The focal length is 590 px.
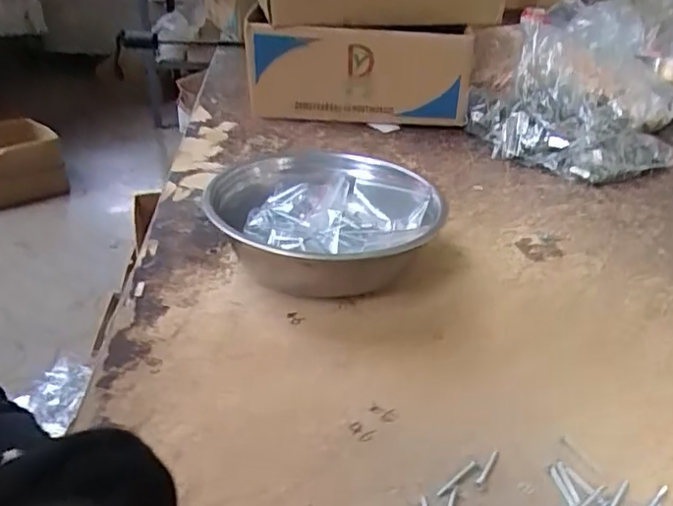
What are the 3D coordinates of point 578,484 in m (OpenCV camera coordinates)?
(0.143, 0.138, 0.336)

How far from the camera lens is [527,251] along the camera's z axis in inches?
22.39

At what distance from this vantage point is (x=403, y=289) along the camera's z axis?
0.50m

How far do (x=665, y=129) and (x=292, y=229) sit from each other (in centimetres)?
76.3

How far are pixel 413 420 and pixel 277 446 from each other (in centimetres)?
8.8

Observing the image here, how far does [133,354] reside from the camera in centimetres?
42.7

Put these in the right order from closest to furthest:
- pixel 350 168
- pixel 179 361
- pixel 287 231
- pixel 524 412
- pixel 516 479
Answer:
1. pixel 516 479
2. pixel 524 412
3. pixel 179 361
4. pixel 287 231
5. pixel 350 168

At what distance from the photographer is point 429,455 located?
353mm

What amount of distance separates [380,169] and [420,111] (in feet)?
1.03

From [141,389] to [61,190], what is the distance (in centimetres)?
208.0

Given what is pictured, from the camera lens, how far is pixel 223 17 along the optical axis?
1266mm

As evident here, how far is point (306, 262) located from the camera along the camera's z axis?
1.421ft

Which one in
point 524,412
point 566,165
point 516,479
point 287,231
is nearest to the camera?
point 516,479

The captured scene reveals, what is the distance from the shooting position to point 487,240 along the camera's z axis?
1.896ft

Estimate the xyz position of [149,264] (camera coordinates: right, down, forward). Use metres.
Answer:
(-0.159, 0.010, 0.524)

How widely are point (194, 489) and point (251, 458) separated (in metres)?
0.04

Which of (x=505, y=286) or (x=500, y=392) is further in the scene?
(x=505, y=286)

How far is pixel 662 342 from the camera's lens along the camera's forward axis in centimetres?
45.3

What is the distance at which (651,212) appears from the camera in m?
0.66

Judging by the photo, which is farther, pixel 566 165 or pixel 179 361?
pixel 566 165

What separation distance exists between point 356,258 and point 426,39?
0.53 m

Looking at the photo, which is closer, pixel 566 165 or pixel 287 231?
pixel 287 231

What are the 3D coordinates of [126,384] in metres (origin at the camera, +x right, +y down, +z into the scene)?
(-0.137, 0.086, 0.403)
